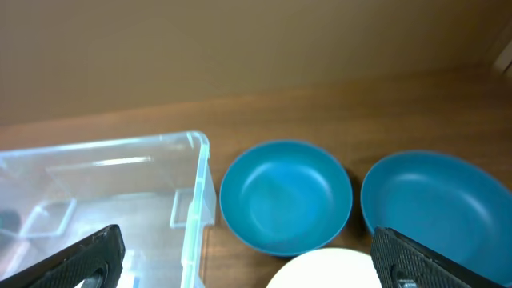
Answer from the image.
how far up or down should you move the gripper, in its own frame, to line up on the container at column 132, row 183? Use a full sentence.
The up/down offset of the container at column 132, row 183 from the tool axis, in the gripper's own frame, is 0.182 metres down.
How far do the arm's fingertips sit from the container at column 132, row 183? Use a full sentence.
Measured at the fingertips, my distance to the container is 0.420 metres.
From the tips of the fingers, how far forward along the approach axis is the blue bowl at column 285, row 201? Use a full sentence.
The along-axis distance from the fingertips to the blue bowl at column 285, row 201 works out to 0.286 metres.
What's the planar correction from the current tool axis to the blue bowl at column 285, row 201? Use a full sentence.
The alignment correction needed for the blue bowl at column 285, row 201 in the gripper frame is 0.051 metres right and 0.200 metres down.
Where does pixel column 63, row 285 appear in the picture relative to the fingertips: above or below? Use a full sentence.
Pixel column 63, row 285 appears below the fingertips in the picture.
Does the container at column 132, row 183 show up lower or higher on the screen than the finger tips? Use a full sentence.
In the photo, the container at column 132, row 183 appears higher than the finger tips.
